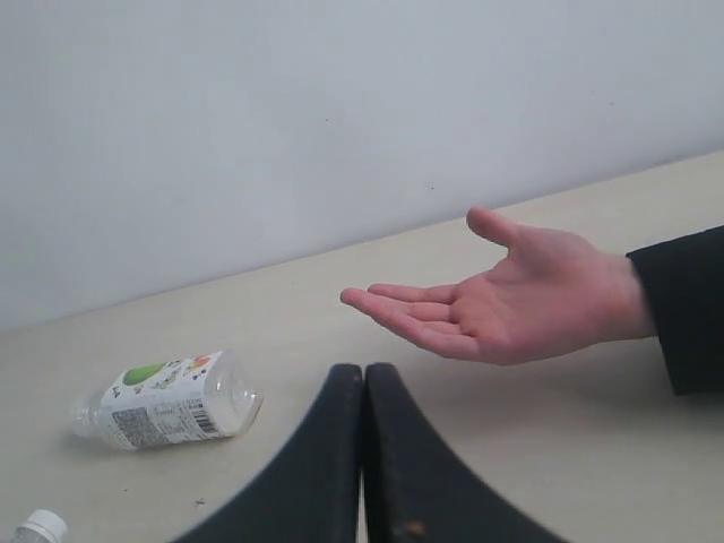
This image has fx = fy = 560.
### If you stretched a string from the spot at pixel [520, 57] straight to the spot at pixel [175, 428], how long would it be?
494 mm

### how far the spot at pixel [594, 88] from the spot at pixel [439, 113]
164 mm

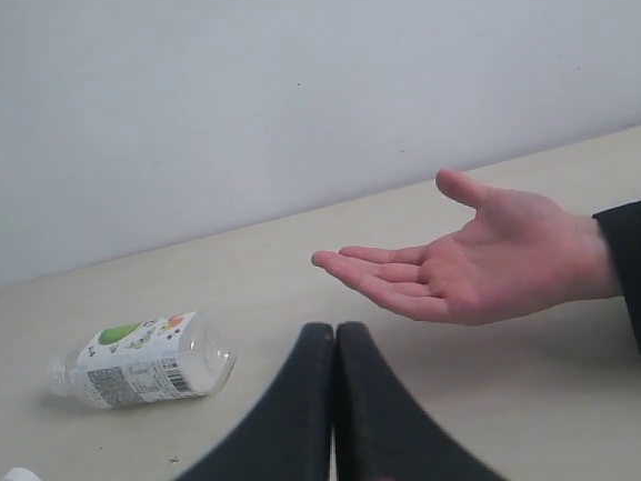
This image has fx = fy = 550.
### If you stretched a string from the spot at pixel [444, 163] straight to the spot at pixel [322, 44], how long would it be?
210 mm

### how far the spot at pixel [553, 183] from the spot at pixel [59, 167]
661 mm

